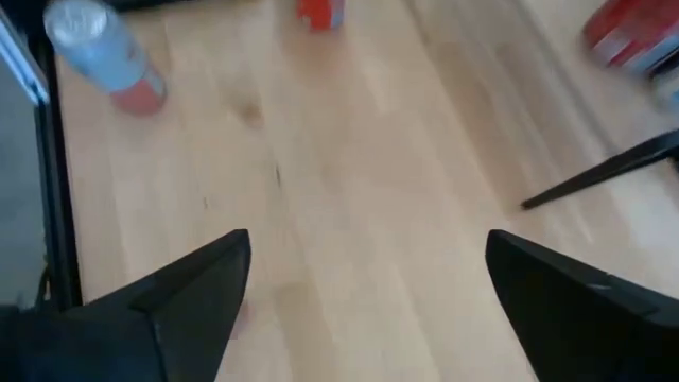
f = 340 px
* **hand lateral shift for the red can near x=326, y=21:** left 26 millimeters
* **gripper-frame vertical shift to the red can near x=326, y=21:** up 106 millimeters
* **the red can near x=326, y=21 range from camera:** 446 millimeters
